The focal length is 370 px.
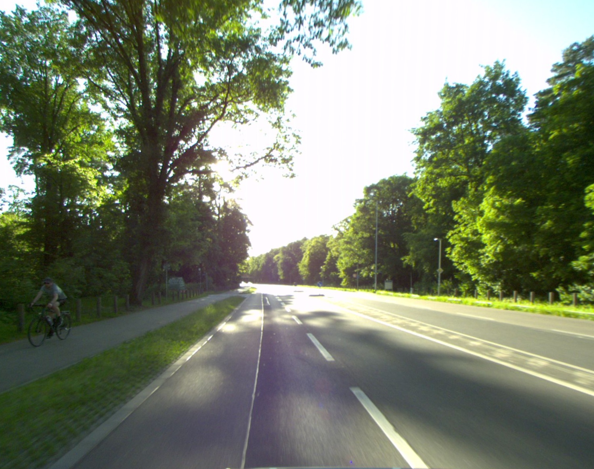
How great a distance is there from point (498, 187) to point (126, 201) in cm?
2802

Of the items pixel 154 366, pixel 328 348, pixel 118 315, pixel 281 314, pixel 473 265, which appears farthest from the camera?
pixel 473 265

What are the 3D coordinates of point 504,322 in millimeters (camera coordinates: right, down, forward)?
(7613, 3310, 13779)

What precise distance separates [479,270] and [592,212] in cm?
946

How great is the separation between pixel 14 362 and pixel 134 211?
967 inches

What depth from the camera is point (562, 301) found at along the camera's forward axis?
22.4 metres

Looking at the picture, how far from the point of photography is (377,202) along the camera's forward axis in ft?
209

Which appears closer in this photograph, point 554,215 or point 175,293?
point 554,215

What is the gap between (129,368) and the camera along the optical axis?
6.64 m

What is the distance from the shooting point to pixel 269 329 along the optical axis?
493 inches

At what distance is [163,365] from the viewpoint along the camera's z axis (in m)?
7.14

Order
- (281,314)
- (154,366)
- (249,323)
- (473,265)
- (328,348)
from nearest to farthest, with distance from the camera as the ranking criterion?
(154,366) → (328,348) → (249,323) → (281,314) → (473,265)

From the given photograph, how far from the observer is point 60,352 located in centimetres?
813

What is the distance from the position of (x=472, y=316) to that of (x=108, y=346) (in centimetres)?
1414

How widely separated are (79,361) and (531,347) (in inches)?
409

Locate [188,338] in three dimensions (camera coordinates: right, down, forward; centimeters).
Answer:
(-338, 318, 1071)

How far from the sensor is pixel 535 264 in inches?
1059

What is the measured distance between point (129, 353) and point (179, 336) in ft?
8.83

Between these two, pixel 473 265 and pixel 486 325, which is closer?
pixel 486 325

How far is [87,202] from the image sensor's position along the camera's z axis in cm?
2829

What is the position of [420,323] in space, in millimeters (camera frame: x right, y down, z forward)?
(4478, 3328, 13425)

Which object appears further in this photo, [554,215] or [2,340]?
[554,215]

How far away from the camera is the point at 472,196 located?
31.3m
